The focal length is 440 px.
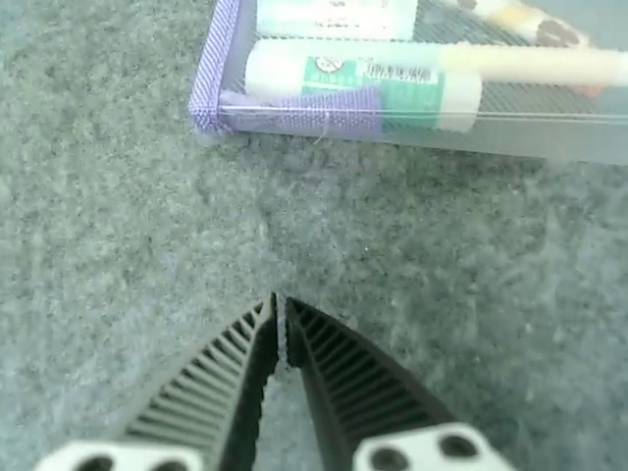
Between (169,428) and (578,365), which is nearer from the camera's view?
(169,428)

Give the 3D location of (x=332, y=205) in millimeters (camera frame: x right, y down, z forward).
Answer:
(7, -11, 162)

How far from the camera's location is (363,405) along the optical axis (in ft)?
0.293

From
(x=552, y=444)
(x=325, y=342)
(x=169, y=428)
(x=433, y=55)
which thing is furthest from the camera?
(x=433, y=55)

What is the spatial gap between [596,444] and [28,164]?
8.84 inches

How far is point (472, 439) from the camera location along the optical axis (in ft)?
0.245

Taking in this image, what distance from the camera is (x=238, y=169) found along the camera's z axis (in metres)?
0.169

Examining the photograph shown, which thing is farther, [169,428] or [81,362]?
[81,362]

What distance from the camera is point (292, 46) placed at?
0.159m

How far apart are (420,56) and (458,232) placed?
0.209 feet

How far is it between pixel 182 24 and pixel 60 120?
6.5cm

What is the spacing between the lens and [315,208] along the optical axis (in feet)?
0.533

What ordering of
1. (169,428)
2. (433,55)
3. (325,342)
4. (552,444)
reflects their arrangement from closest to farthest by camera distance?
(169,428), (325,342), (552,444), (433,55)

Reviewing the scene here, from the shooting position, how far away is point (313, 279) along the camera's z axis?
0.155 m

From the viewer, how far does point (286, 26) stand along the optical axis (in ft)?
0.555

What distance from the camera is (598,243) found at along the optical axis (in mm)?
151

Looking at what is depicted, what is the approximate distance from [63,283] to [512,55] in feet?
0.598

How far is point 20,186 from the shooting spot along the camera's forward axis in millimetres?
175

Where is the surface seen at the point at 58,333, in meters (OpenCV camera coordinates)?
(-0.091, 0.035, 0.159)

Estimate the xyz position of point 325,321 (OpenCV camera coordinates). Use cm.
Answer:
(0.4, 2.4, 12.3)

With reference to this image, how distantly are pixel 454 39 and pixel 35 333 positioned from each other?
192 millimetres

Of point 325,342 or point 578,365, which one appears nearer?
point 325,342
